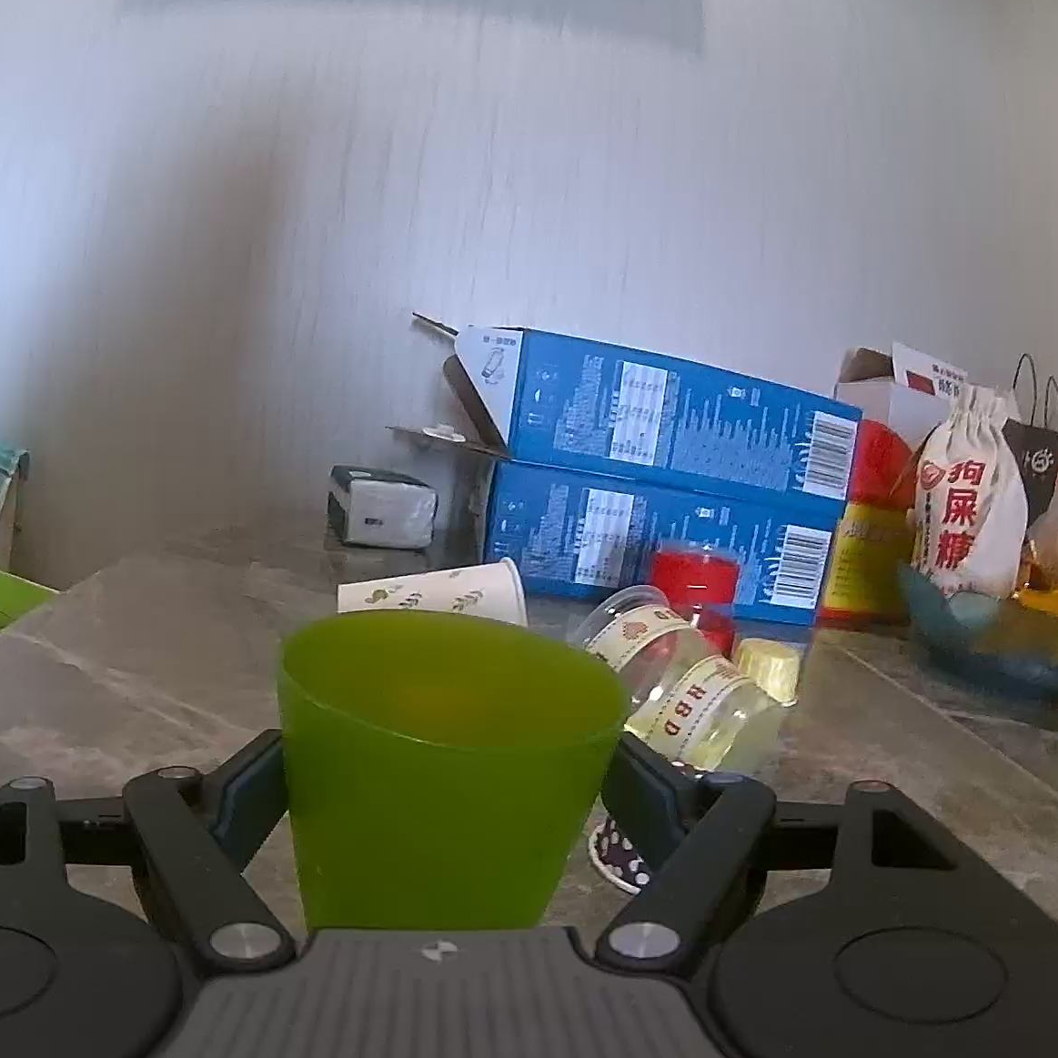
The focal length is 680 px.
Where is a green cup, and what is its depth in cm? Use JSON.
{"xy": [383, 699], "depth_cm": 14.8}
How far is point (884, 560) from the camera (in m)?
0.555
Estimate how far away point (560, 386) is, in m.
0.489
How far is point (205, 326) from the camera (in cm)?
70.7
